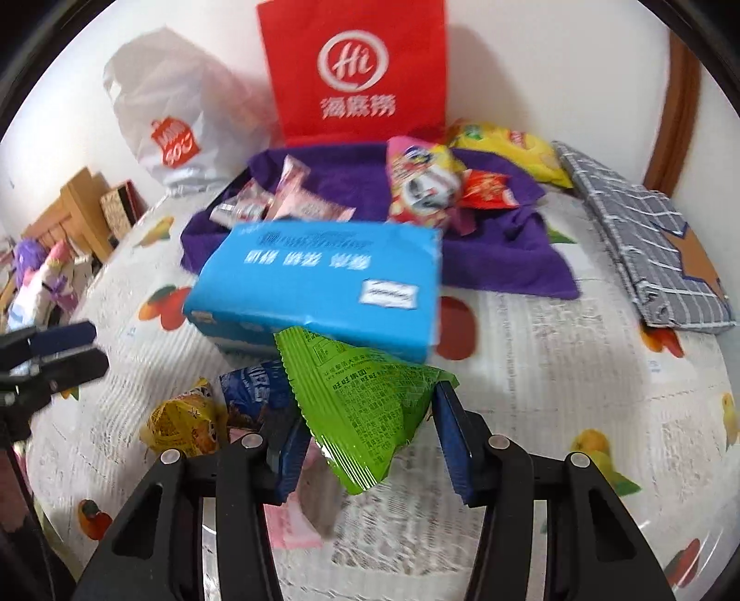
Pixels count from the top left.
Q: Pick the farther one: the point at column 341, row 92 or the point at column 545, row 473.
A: The point at column 341, row 92
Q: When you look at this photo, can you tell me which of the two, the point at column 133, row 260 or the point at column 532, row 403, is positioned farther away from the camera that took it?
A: The point at column 133, row 260
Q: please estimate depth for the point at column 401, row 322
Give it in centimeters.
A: 13.3 cm
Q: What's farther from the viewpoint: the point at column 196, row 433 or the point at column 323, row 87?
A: The point at column 323, row 87
